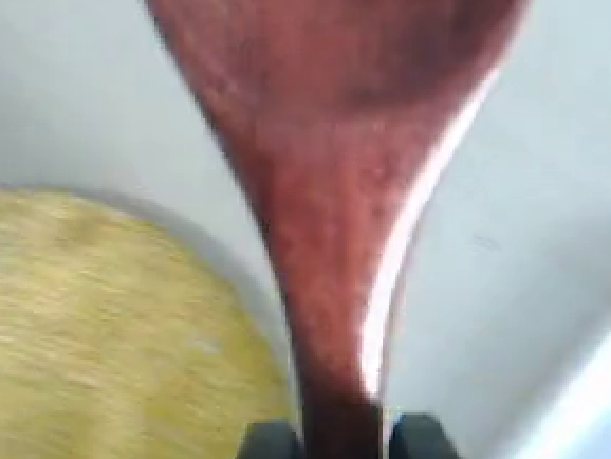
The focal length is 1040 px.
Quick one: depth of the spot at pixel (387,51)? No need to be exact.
10 centimetres
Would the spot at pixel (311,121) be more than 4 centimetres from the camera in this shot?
yes
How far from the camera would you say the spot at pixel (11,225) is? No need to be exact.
25 centimetres
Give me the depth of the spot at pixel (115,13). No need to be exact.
31 centimetres
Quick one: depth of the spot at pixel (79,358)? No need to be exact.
26 centimetres
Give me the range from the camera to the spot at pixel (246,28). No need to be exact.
10 centimetres
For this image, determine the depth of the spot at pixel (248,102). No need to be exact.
10 centimetres
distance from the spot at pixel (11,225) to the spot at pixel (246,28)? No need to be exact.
17 centimetres
